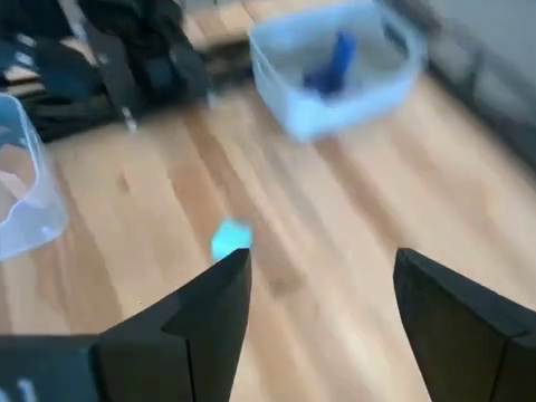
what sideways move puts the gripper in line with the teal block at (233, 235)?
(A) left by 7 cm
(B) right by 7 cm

(A) left by 7 cm

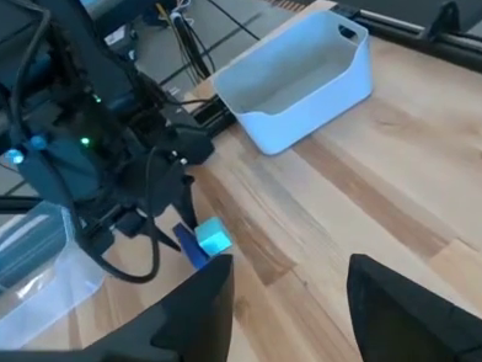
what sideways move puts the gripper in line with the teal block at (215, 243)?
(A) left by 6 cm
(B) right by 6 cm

(A) left by 6 cm

